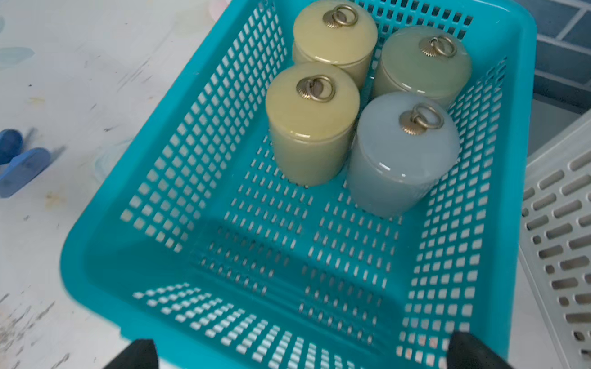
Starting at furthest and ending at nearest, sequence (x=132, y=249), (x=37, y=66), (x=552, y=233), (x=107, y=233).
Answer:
(x=37, y=66) → (x=552, y=233) → (x=132, y=249) → (x=107, y=233)

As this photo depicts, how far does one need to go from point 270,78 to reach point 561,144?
28.2 centimetres

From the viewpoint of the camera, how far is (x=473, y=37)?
30.5 centimetres

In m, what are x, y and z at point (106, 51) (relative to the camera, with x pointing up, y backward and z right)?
(0.169, -0.403, -0.257)

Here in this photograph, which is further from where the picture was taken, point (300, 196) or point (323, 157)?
point (300, 196)

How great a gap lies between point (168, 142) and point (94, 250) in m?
0.087

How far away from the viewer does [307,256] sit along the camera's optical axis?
29.5 centimetres

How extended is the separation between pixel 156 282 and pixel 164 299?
0.105ft

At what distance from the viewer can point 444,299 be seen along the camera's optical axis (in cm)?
22.0

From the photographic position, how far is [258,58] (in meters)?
0.324

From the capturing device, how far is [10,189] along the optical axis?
12.35 inches

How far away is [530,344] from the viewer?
271 mm

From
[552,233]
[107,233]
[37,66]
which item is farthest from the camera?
[37,66]

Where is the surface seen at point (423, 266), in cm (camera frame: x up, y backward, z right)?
(-6.6, -26.8, 11.1)

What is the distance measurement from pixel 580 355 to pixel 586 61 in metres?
0.286

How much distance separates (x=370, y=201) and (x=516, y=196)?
0.114m

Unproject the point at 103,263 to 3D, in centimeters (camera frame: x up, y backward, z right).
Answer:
(-4.9, -20.1, -12.7)

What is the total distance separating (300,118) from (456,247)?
15.1cm

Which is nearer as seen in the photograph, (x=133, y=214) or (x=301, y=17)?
(x=133, y=214)

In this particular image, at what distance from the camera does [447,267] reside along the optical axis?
0.233m

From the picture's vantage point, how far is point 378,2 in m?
0.318

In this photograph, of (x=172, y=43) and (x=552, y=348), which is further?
(x=172, y=43)

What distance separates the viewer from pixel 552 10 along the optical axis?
31.3 centimetres
